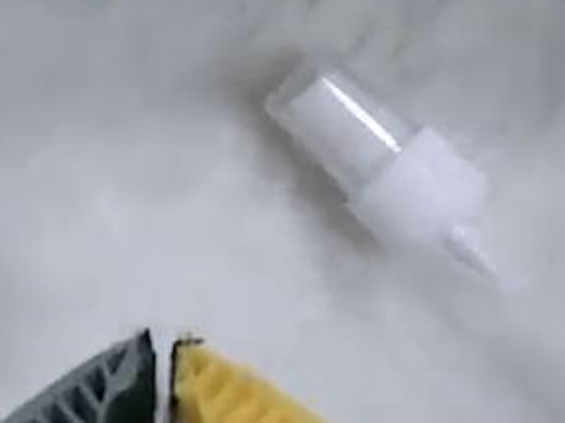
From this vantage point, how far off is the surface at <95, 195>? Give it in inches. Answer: 7.1 in.
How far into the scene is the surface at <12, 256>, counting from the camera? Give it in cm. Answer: 18.0 cm.
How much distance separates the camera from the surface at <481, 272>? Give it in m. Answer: 0.182 m.
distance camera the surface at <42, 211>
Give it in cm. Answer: 18.0 cm.
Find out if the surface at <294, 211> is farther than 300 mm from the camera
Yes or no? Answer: No.
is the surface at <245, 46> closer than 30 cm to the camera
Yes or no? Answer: Yes.
